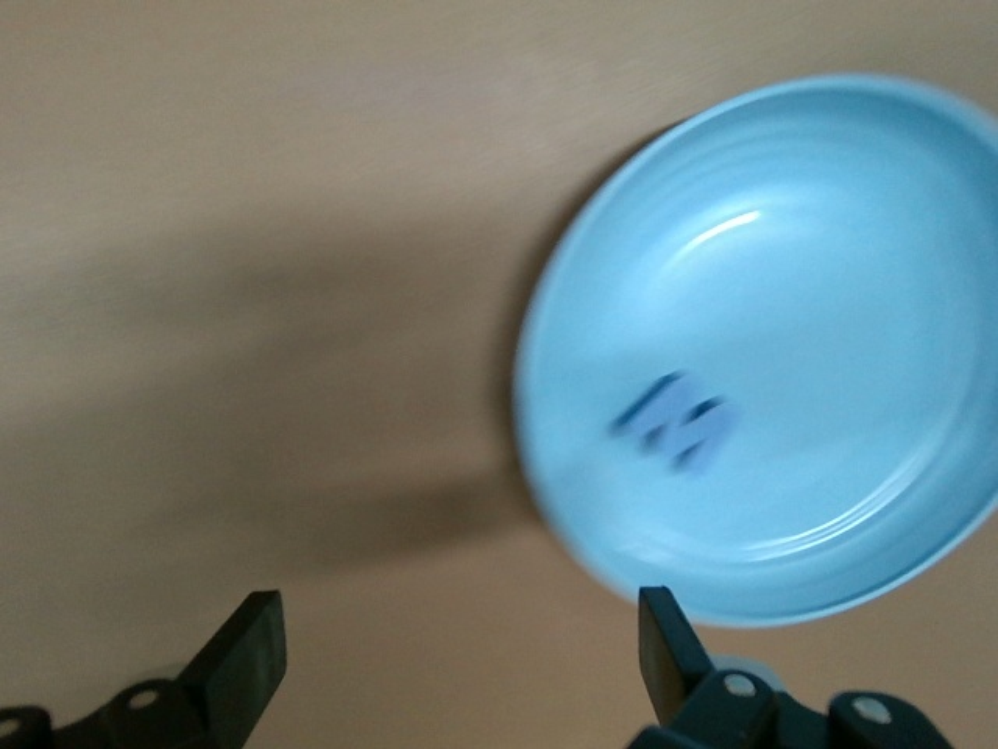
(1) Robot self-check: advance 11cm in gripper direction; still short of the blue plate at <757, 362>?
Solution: no
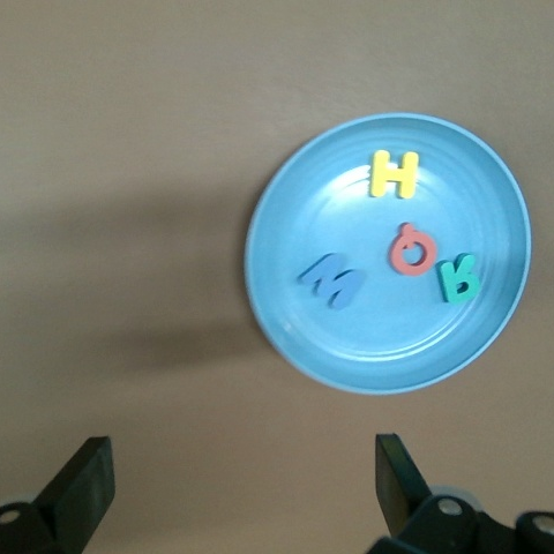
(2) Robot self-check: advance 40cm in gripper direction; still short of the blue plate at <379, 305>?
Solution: no
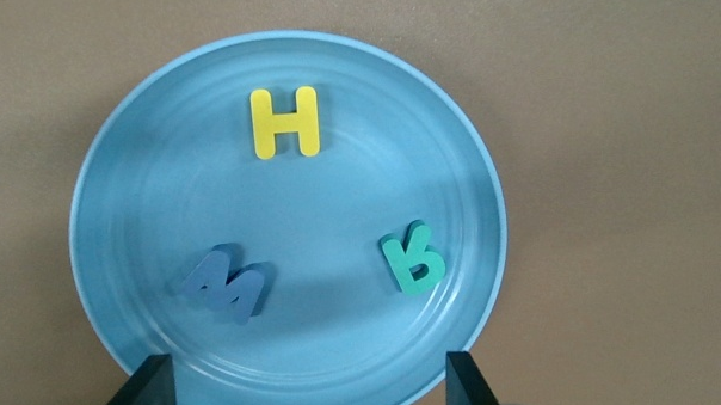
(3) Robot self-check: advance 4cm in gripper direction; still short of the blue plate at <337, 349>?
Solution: yes
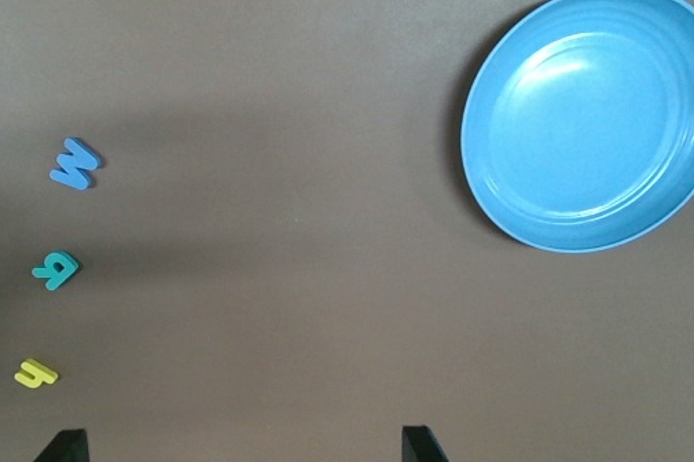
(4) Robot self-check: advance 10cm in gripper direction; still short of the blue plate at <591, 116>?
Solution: yes
